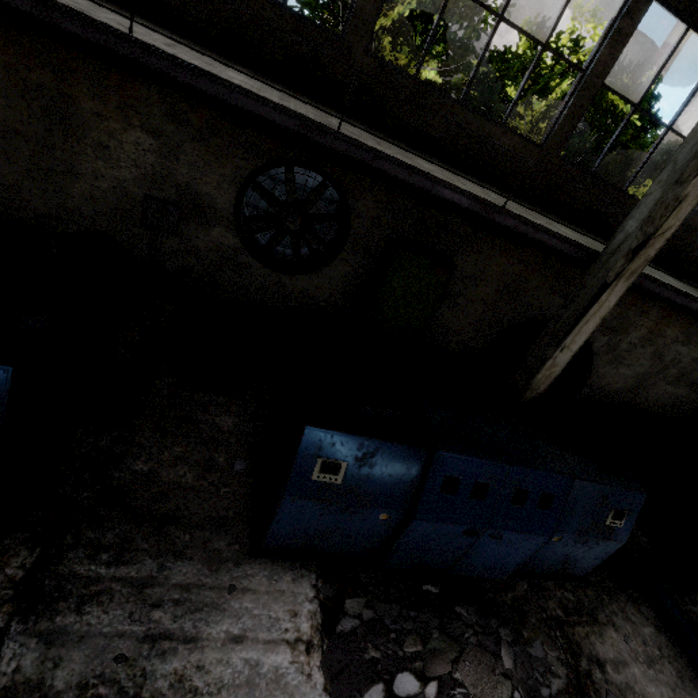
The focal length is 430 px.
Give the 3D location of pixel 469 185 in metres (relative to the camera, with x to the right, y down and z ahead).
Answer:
(1.90, -2.53, 6.82)

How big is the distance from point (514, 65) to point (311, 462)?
16913 mm

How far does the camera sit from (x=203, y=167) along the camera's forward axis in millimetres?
7894

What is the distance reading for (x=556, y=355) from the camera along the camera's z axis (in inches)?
285

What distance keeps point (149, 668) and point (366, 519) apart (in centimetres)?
241

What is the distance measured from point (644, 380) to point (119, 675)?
44.7 ft

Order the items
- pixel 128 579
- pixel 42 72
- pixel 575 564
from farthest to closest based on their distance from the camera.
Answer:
pixel 42 72
pixel 575 564
pixel 128 579

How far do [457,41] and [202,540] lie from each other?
14.2 m

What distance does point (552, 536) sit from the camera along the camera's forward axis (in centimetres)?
544

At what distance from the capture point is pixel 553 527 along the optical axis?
5.42 meters

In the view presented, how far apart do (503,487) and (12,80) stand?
29.9 feet

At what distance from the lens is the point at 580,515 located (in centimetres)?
563

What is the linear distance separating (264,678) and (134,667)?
1.14m

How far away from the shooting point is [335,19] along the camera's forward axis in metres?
14.8

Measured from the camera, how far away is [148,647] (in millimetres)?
3862

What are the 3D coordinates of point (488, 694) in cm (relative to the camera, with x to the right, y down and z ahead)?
(144, 356, 418)

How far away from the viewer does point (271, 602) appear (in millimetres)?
4552

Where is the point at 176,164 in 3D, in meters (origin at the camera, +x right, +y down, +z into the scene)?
(-2.93, -3.13, 7.83)

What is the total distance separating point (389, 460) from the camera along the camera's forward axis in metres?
4.72

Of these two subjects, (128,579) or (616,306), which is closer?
(128,579)

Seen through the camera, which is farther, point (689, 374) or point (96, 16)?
point (689, 374)

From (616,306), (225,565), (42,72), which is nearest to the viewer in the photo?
(225,565)

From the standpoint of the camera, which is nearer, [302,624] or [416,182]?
[302,624]
